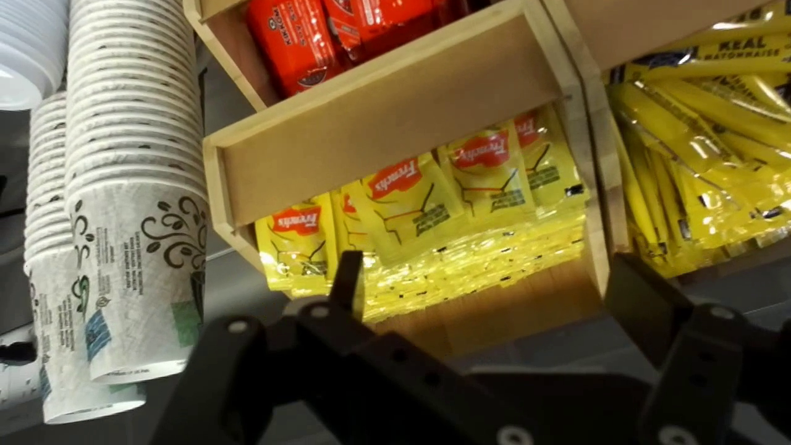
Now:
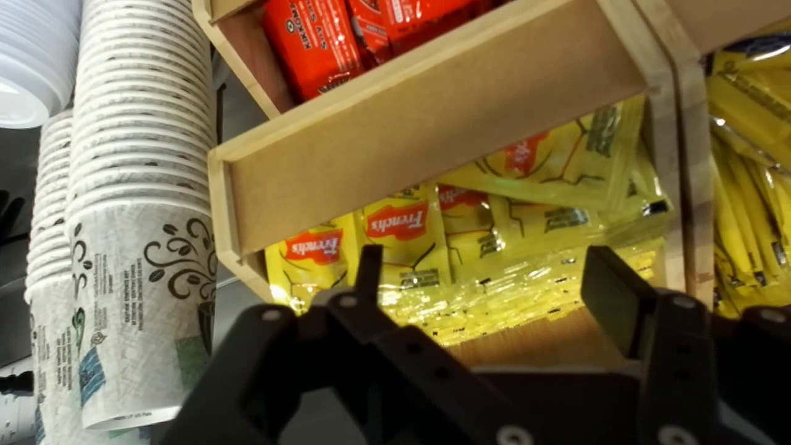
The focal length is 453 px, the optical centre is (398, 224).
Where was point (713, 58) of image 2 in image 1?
[624, 69]
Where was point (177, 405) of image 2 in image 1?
[174, 361]
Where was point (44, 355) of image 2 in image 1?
[47, 320]
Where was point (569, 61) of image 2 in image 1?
[505, 71]
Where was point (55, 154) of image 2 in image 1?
[47, 135]
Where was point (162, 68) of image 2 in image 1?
[151, 57]
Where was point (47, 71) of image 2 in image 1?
[40, 57]
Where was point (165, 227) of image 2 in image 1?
[160, 204]
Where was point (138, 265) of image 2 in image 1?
[136, 238]
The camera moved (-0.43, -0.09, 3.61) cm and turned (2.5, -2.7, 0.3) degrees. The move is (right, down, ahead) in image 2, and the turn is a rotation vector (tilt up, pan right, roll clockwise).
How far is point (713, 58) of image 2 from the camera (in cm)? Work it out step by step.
Match in image 1: (624, 69)
Lens distortion: small
Without the rotation = (624, 69) rotated by (-2.5, 2.7, -0.3) degrees = (647, 86)
Parallax in x = 647 − 713 = -66 px
Pixels from centre = 647 − 398 = 249 px
Depth = (focal length × move right − pixels from centre × move ahead) / parallax = (453 × (-0.43) − 249 × 3.61) / (-66) = (-194.79 − 898.89) / (-66) = -1093.68 / (-66) = 16.6 cm
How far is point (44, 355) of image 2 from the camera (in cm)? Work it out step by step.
Match in image 1: (47, 320)
Lens distortion: small
Without the rotation = (47, 320) rotated by (-2.5, 2.7, -0.3) degrees = (77, 339)
Parallax in x = 77 − 44 = 33 px
Pixels from centre = 77 − 398 = -321 px
Depth = (focal length × move right − pixels from centre × move ahead) / parallax = (453 × (-0.43) − (-321) × 3.61) / 33 = (-194.79 − (-1158.81)) / 33 = 964.02 / 33 = 29.2 cm
